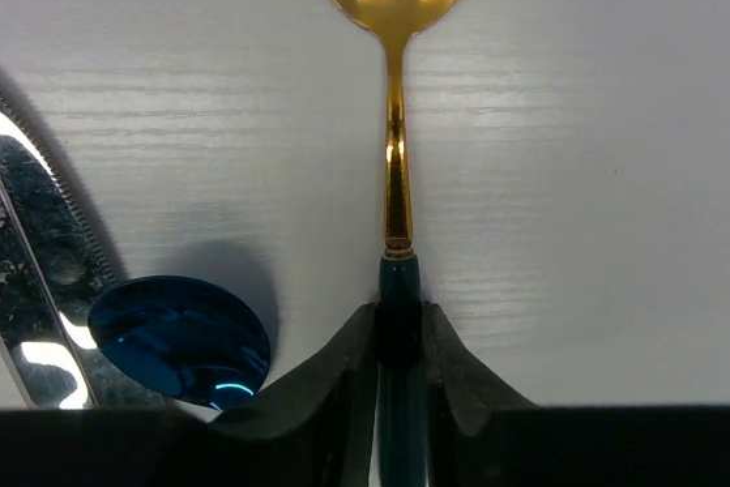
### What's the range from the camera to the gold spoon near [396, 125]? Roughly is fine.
approximately 13 cm

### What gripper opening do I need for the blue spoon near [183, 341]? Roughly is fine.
approximately 3 cm

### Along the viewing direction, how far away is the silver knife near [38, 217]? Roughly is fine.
approximately 13 cm

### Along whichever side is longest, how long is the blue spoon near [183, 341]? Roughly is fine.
approximately 5 cm

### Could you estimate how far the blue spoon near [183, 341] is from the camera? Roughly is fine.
approximately 13 cm

